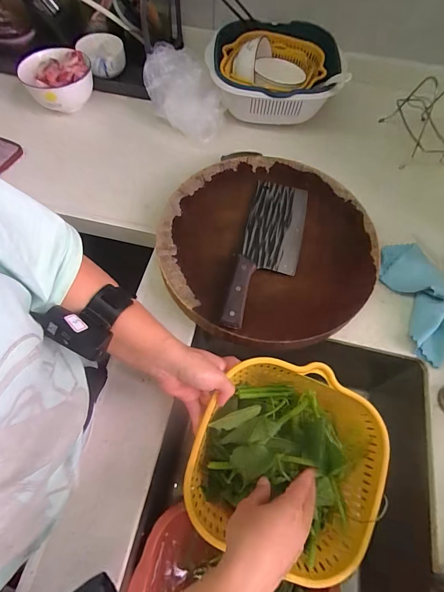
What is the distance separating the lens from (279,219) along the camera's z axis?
56.8 centimetres

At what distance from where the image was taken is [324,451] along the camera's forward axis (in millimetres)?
396

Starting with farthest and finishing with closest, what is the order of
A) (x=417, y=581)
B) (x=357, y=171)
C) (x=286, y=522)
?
(x=357, y=171) → (x=417, y=581) → (x=286, y=522)

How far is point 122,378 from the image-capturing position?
481 mm

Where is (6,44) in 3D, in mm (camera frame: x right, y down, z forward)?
(-521, -608, 804)

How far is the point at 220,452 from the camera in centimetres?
43.7

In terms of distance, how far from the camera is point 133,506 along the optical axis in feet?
1.358

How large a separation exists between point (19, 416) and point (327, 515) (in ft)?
1.346

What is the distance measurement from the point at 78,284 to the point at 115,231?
0.917 ft

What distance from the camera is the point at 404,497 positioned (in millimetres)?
530

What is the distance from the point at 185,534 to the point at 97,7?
105.7 cm

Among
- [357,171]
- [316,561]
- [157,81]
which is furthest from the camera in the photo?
[357,171]

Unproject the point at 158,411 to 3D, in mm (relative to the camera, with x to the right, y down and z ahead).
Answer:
(-88, 161, 464)

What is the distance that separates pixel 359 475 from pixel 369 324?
8.90 inches

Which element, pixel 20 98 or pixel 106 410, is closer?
pixel 106 410

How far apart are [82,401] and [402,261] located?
53.6 centimetres

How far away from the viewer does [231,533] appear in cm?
29.3

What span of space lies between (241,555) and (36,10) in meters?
1.118

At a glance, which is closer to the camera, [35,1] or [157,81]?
[157,81]

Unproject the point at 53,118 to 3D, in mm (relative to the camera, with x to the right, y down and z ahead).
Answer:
(-368, -386, 726)

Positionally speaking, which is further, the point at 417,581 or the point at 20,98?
the point at 20,98

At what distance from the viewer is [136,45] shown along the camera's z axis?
77.5 cm

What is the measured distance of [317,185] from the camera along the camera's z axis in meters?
0.617
